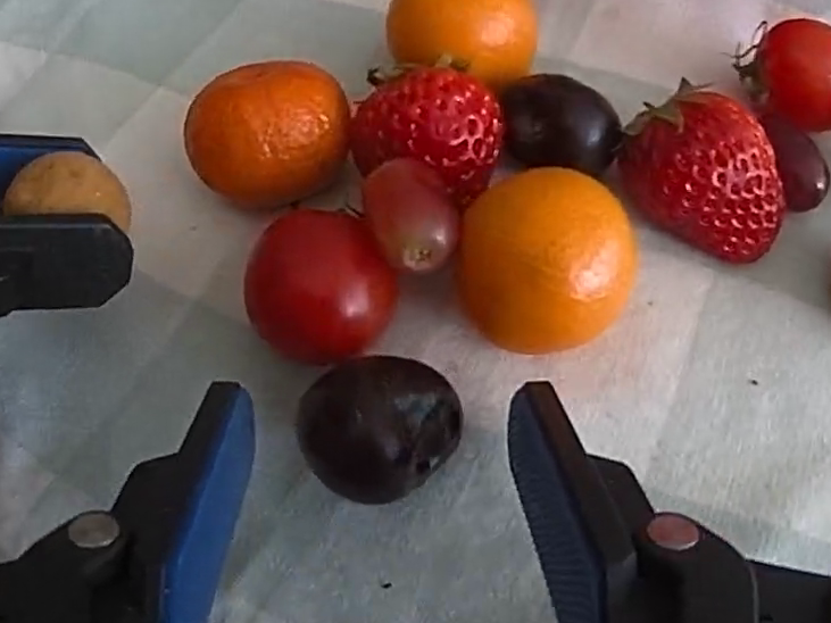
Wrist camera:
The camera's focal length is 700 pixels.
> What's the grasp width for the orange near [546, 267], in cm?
3.4
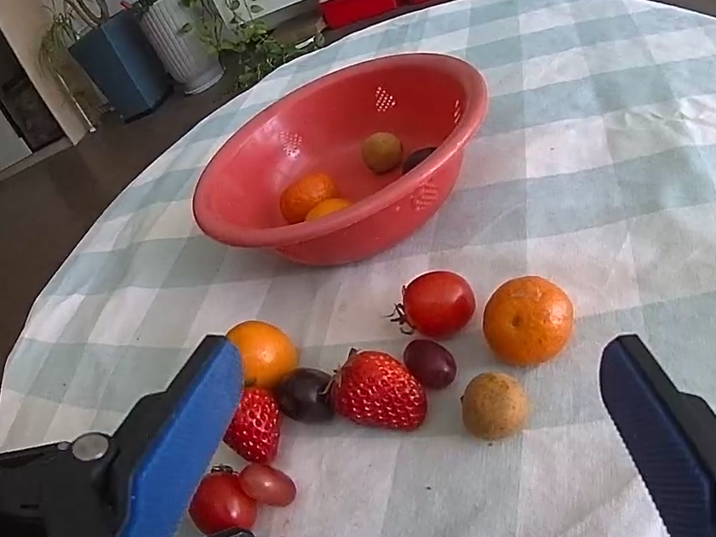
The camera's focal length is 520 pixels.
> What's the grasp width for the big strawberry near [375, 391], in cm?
3.8
